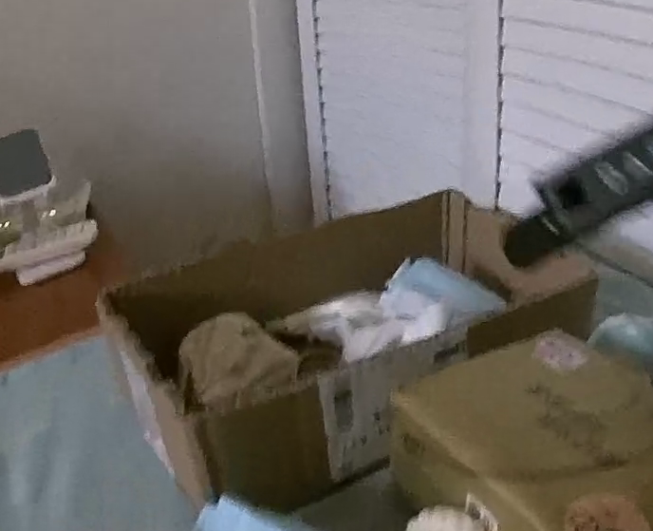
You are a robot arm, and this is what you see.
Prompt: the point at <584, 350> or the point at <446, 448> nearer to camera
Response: The point at <446, 448>

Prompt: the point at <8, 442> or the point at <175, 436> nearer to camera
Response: The point at <175, 436>

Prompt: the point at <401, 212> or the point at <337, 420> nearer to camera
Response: The point at <337, 420>

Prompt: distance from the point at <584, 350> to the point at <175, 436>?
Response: Around 18.0 cm

